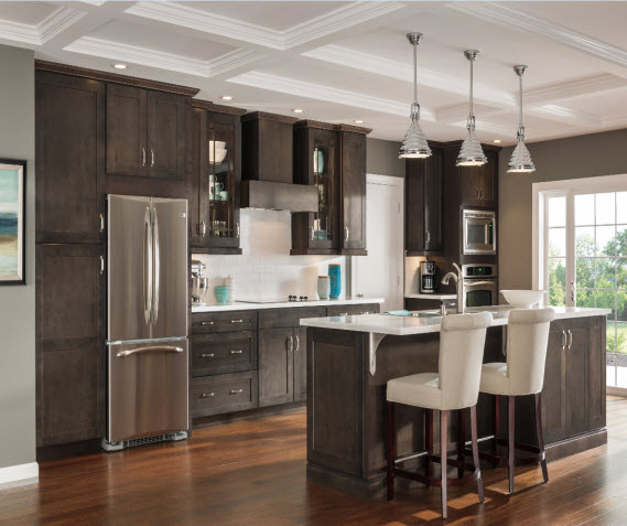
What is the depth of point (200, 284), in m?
5.840
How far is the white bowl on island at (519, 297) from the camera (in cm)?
495.7
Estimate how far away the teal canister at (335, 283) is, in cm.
694.1
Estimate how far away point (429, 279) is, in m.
7.680
